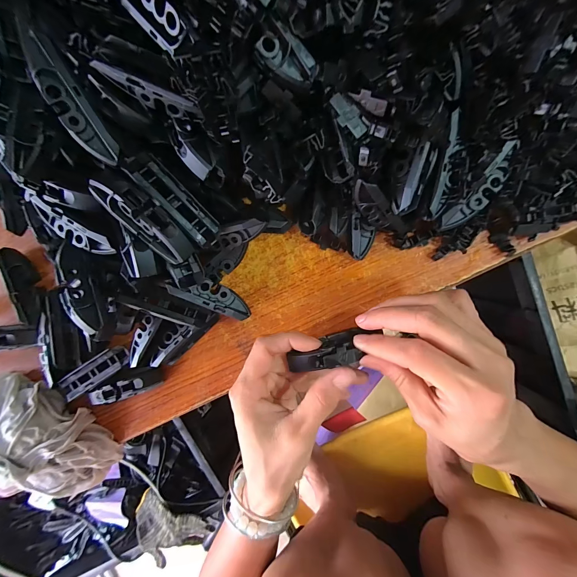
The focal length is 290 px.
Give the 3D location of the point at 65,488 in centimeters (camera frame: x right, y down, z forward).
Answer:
(-21.0, 18.8, 27.1)

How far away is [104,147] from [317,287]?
0.18 metres

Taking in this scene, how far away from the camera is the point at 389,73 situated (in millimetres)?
154

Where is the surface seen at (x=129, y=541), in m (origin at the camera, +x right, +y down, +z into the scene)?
(-0.352, 0.561, 0.640)

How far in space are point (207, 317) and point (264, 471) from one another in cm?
11.8

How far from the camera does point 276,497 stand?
19.0 cm

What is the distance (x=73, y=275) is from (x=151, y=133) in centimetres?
11.3

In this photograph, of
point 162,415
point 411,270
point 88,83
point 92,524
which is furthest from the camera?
point 92,524

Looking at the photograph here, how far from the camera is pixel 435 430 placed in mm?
177

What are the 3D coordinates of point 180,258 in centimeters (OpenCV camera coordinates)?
(-7.2, -2.0, 19.2)

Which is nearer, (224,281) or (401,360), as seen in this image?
(401,360)

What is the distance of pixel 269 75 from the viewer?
0.17 meters

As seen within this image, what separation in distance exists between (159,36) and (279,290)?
0.18 metres

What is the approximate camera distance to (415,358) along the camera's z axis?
0.16 metres

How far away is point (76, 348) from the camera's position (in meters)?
0.26

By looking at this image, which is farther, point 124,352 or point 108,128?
point 124,352

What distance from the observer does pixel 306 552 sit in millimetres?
246

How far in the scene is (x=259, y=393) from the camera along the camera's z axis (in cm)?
19.6

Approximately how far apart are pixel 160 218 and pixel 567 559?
11.87 inches

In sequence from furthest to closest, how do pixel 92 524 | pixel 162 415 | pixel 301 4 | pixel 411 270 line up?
pixel 92 524 → pixel 162 415 → pixel 411 270 → pixel 301 4

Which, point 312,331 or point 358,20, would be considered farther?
point 312,331

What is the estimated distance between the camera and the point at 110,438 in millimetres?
273

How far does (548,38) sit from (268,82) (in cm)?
15.7
